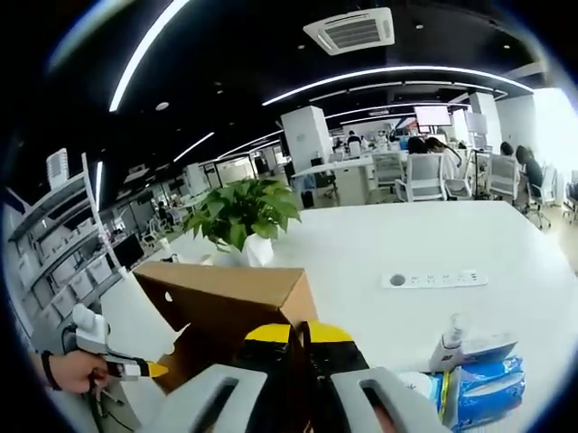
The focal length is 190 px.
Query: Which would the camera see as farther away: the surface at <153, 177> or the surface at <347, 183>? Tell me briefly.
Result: Probably the surface at <153, 177>.
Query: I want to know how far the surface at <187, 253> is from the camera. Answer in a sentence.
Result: It's roughly 99.7 centimetres from the lens.
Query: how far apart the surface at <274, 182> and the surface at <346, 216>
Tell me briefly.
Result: About 42.4 centimetres.
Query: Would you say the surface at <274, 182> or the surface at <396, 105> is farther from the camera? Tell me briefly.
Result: Looks like the surface at <396, 105>.
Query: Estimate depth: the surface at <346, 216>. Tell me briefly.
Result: Approximately 87.5 centimetres.
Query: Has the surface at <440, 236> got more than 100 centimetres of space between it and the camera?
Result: No.
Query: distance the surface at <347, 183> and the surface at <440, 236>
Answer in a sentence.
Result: They're about 270.5 centimetres apart.
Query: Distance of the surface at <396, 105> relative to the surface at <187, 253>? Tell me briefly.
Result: Around 667.4 centimetres, point to point.
